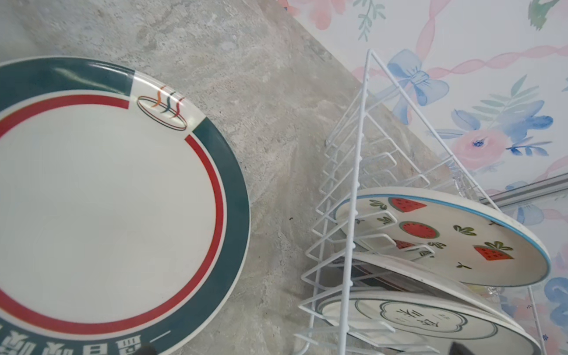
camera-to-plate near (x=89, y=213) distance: 203mm.
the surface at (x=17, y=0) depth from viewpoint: 232mm.
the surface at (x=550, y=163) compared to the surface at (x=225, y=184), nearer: The surface at (x=225, y=184).
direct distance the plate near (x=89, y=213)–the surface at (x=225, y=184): 102mm.
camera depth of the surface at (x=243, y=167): 310mm.
